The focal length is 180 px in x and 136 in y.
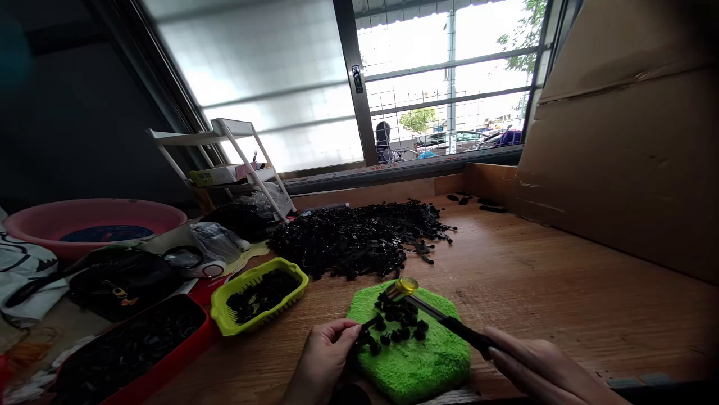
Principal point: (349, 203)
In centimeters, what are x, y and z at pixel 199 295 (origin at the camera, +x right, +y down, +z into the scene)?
(-36.8, 29.9, 43.4)

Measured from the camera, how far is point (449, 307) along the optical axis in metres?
0.30

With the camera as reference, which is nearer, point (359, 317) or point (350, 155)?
point (359, 317)

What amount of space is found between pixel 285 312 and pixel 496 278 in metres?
0.45

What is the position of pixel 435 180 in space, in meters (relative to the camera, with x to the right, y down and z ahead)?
(0.462, -0.164, 0.934)

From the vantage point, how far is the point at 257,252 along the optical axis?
0.64 metres

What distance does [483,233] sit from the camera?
0.54m

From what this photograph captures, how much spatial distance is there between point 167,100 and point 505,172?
136.0 cm

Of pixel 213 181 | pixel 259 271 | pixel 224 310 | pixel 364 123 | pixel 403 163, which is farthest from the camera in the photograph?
pixel 403 163

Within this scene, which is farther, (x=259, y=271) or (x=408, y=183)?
(x=408, y=183)

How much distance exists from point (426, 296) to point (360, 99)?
91.4 cm

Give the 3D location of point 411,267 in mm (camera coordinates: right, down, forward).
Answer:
(156, 211, 438)

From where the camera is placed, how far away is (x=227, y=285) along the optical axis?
41.7 cm

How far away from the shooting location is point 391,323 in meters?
0.29

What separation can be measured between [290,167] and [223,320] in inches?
31.20

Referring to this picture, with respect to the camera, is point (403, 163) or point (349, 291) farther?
point (403, 163)

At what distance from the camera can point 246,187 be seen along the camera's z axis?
935mm

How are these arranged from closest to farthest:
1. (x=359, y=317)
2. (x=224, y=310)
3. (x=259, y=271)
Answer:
(x=359, y=317), (x=224, y=310), (x=259, y=271)

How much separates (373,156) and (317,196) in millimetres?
374

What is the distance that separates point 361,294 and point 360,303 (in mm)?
21

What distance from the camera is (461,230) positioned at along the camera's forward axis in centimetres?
56.9

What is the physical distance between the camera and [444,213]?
692mm

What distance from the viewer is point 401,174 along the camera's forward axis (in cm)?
88.2
